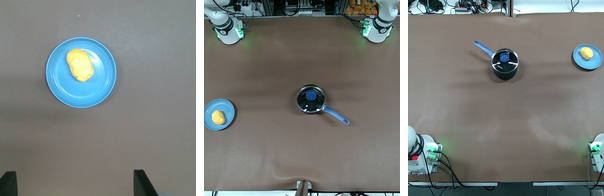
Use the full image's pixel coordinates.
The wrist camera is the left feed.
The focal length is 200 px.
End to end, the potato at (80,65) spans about 9.1 cm.
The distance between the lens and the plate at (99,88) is 57.7 cm.
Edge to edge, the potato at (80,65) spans 6.1 cm.
